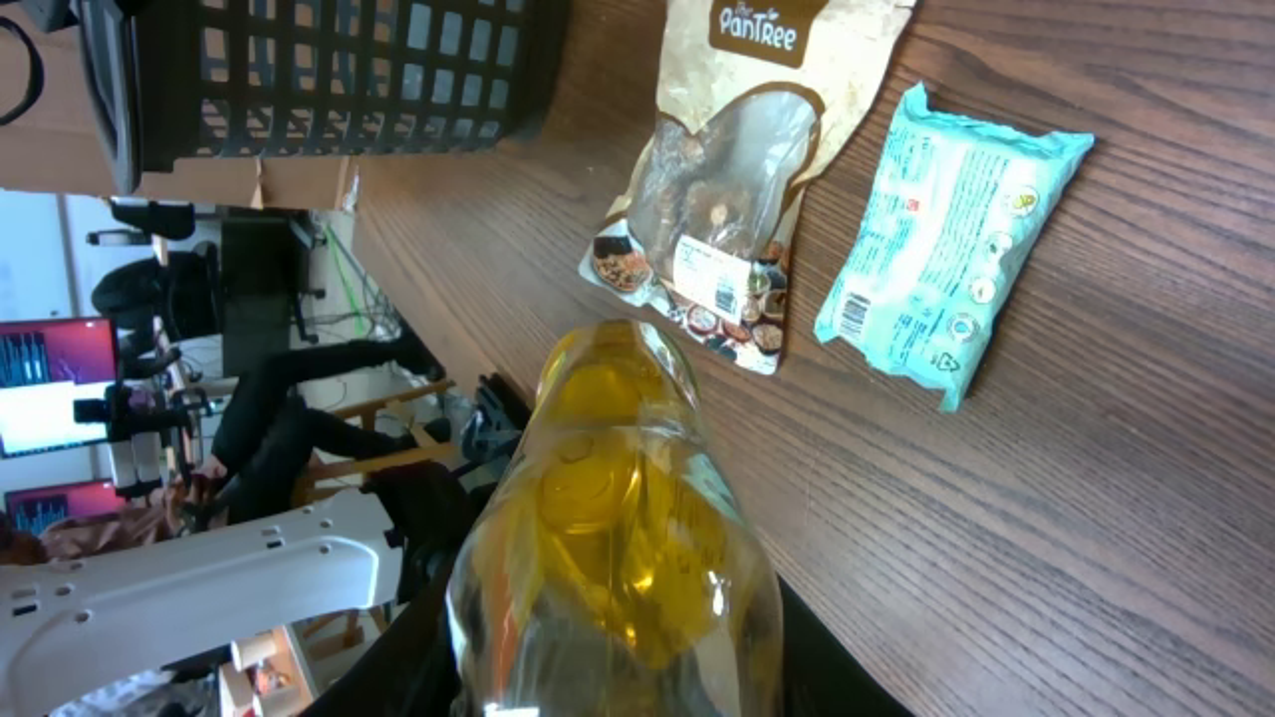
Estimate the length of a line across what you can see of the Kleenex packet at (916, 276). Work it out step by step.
Actual size ≈ 11.6 cm
Endpoints: (871, 365), (995, 124)
Size in the image = sqrt((995 - 871)^2 + (365 - 124)^2) = 271 px
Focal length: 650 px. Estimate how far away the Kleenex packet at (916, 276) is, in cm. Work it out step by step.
Depth = focal length * actual size / size in the image = 650 * 11.6 / 271 = 27.8 cm
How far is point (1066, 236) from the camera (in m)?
0.262
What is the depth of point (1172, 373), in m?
0.241
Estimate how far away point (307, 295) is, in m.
4.489
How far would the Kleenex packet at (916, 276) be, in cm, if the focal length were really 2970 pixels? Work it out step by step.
Depth = focal length * actual size / size in the image = 2970 * 11.6 / 271 = 127.1 cm
